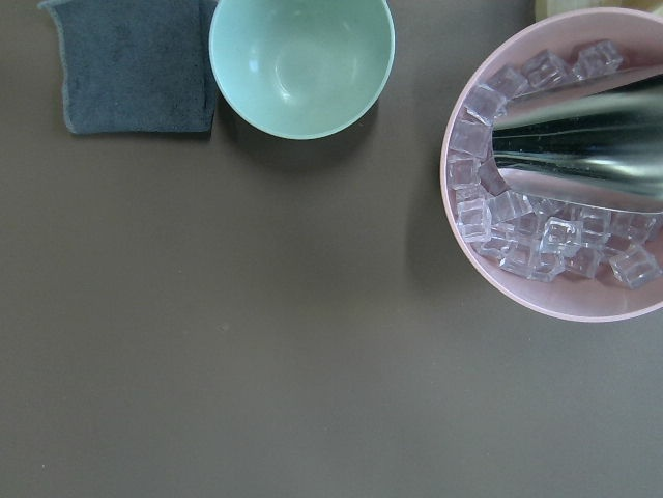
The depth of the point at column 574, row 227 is 0.346 metres.
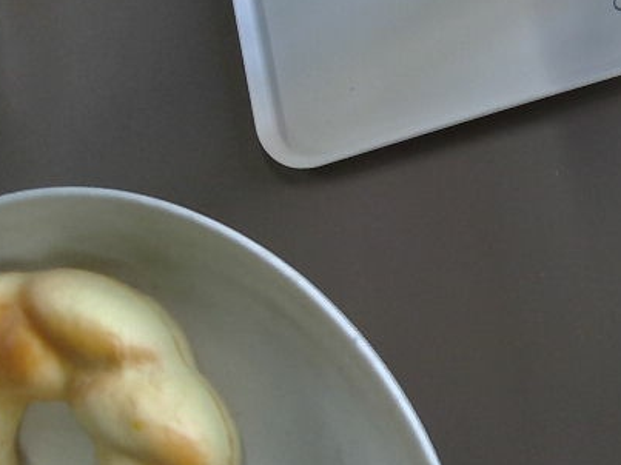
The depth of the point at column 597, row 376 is 0.361 metres.
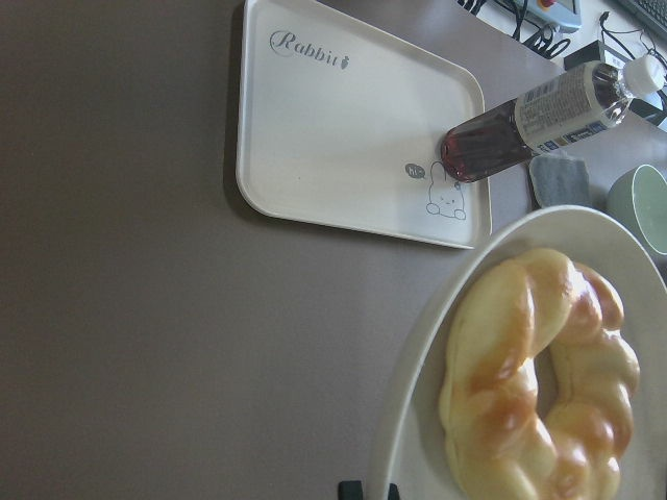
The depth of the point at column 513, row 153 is 0.480 metres.
